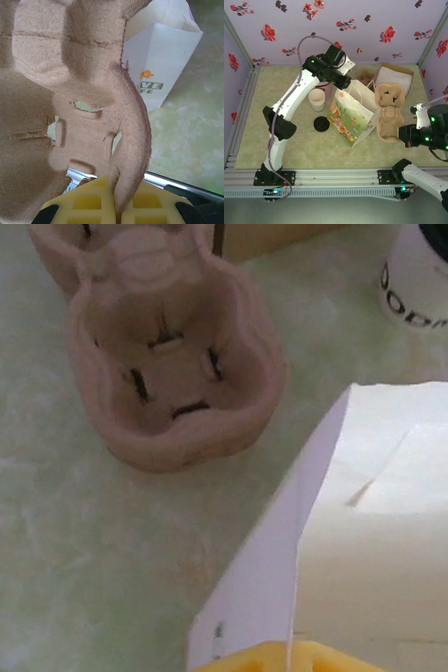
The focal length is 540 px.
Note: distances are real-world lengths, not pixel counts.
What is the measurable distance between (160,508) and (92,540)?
4.7cm

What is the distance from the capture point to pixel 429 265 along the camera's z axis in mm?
307

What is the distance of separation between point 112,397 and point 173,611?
144 millimetres

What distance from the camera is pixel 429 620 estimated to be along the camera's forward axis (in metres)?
0.267

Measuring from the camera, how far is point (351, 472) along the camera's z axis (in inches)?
5.17

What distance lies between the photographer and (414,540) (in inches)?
6.72

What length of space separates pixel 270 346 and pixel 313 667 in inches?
8.97

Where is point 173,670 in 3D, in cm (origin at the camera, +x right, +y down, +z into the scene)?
(-3.1, 13.9, 33.5)

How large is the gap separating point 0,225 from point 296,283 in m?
0.209

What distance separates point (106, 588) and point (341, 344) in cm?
23.4

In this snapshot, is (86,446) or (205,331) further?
(86,446)

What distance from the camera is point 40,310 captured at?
0.381 metres

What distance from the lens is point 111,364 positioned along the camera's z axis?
0.960 ft

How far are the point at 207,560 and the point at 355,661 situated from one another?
0.277 m

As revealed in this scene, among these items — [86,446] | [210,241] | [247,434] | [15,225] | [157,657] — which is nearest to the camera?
[247,434]

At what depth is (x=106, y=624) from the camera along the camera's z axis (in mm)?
339

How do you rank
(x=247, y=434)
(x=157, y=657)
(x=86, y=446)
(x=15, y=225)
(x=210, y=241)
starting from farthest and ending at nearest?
1. (x=15, y=225)
2. (x=86, y=446)
3. (x=157, y=657)
4. (x=210, y=241)
5. (x=247, y=434)

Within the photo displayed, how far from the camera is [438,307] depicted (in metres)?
0.345

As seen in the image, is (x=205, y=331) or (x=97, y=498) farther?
(x=97, y=498)

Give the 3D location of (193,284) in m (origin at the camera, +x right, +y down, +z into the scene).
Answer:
(-0.016, -0.090, 0.305)

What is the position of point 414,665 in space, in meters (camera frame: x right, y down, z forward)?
(0.113, 0.130, 0.305)

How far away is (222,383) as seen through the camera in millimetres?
325

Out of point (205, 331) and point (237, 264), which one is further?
point (237, 264)
